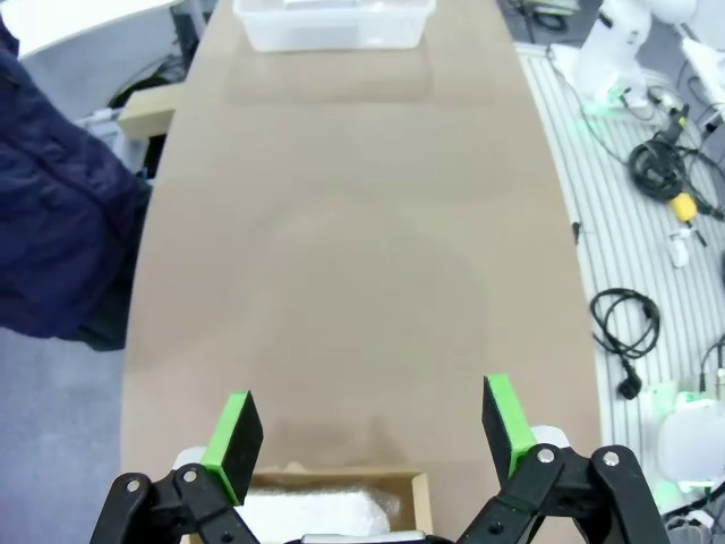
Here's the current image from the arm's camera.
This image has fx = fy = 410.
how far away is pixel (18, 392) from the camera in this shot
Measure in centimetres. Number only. 128.7
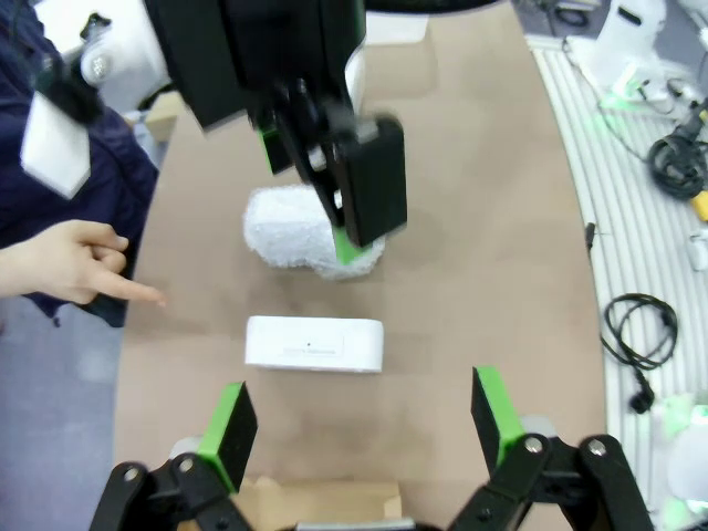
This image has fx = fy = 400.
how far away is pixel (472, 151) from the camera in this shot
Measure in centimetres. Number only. 51.7
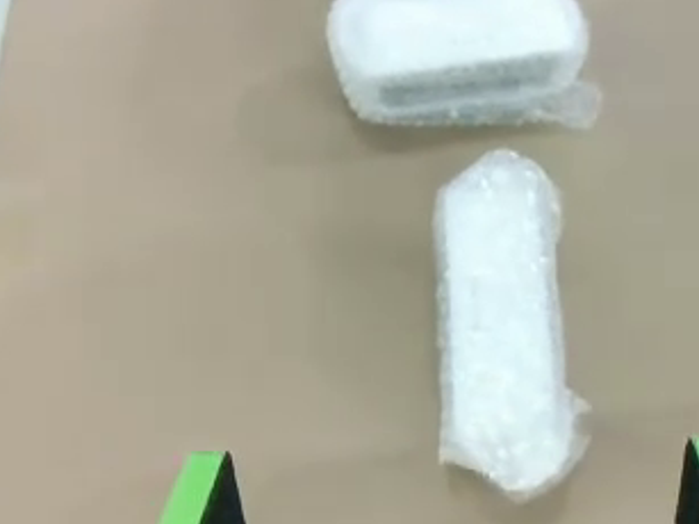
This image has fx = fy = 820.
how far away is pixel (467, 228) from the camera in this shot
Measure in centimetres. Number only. 41.2
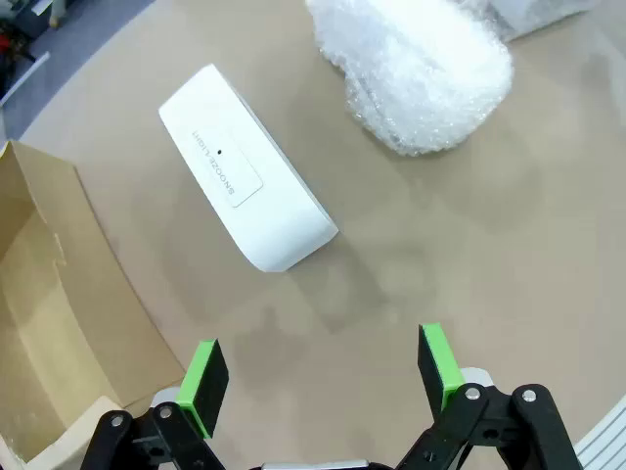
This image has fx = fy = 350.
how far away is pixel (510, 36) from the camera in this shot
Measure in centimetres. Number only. 23.6
